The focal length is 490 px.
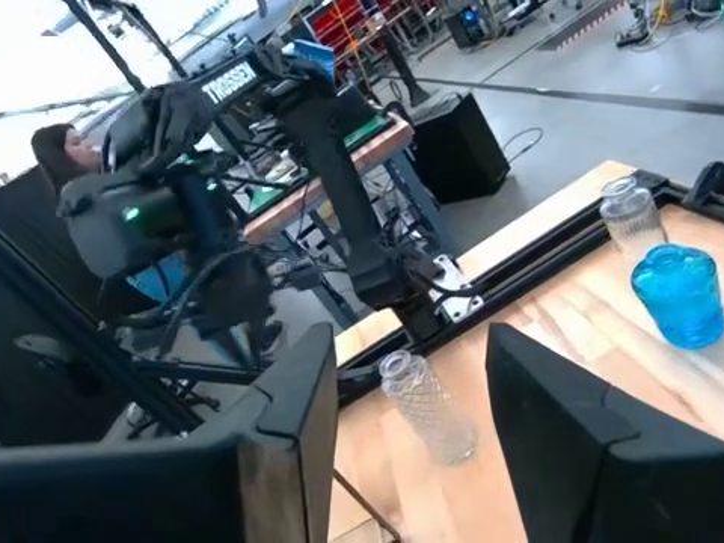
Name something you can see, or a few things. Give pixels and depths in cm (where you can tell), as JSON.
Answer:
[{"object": "teal vase", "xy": [679, 296], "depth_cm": 43.6}, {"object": "clear vase", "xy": [625, 214]}]

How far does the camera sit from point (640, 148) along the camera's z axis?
2.468 meters

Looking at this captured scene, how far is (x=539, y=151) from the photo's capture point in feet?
10.173

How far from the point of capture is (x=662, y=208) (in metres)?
0.653

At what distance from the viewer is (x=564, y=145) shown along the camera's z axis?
9.757 feet

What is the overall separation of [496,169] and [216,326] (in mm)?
2806

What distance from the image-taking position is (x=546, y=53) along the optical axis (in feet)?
15.070

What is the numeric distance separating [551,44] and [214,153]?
16.654 feet

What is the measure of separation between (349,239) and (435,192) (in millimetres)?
2659

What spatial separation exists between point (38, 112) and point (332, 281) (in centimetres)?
274.8

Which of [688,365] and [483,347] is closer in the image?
[688,365]

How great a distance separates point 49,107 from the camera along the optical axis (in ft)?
11.735

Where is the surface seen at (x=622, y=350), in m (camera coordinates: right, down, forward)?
(0.276, 0.084, 0.513)

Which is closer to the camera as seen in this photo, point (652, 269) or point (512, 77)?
point (652, 269)

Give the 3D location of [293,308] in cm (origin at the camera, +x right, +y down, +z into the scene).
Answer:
(-40.8, 22.0, 292.6)

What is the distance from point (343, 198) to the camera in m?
0.633

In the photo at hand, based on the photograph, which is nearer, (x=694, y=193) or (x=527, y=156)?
(x=694, y=193)

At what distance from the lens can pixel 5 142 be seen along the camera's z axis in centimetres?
346.8
